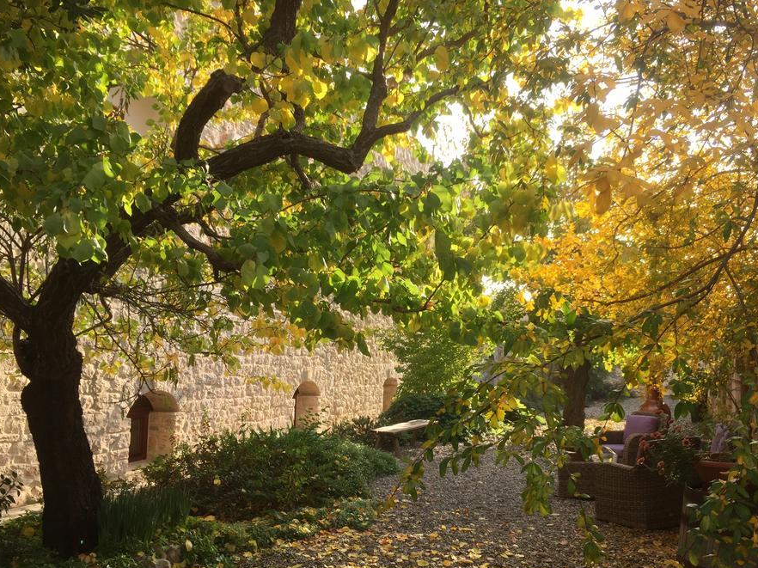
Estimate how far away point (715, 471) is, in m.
5.115
